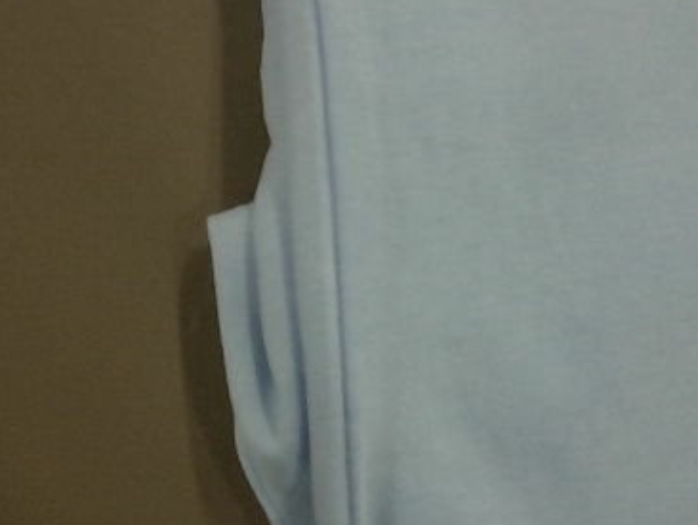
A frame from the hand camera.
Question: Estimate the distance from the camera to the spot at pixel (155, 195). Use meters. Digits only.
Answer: 0.167

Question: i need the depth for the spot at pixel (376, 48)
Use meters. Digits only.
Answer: 0.176

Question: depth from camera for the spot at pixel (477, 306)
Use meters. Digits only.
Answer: 0.174

